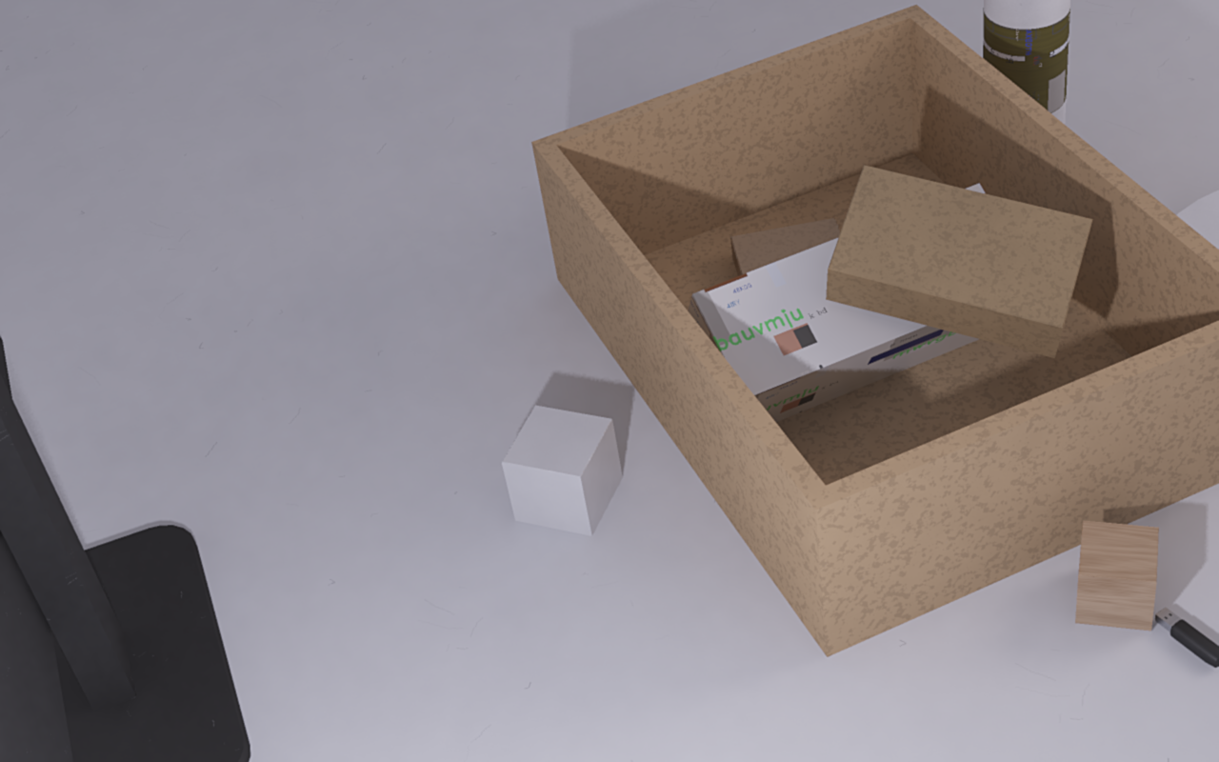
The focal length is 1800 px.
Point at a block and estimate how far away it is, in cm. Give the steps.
Position in the image: (563, 470)
Edges: (550, 526), (573, 412)
Span in pixels = sqrt((573 - 550)^2 + (526 - 412)^2) = 116 px
Physical span ≈ 7.2 cm
Distance from the camera = focal length * physical span / span in pixels = 1800 * 7.2 / 116 = 111.7 cm
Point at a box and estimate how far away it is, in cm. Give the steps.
Position in the image: (958, 260)
Edges: (841, 229), (1073, 288)
Span in pixels = sqrt((1073 - 841)^2 + (288 - 229)^2) = 239 px
Physical span ≈ 14.1 cm
Distance from the camera = focal length * physical span / span in pixels = 1800 * 14.1 / 239 = 106.2 cm
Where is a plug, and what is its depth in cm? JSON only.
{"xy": [1189, 636], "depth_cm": 98.2}
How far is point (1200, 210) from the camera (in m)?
1.243
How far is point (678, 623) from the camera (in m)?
1.048
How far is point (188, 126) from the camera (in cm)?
152.1
